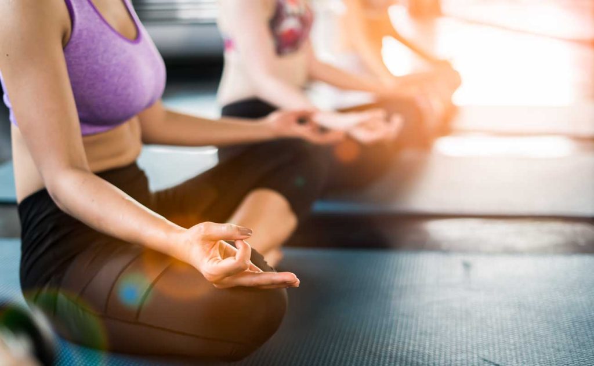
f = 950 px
- I want to know how far the black leggings near 147,278 is from the camera. A rough figure will do. Spell it out.
- one hundred forty centimetres
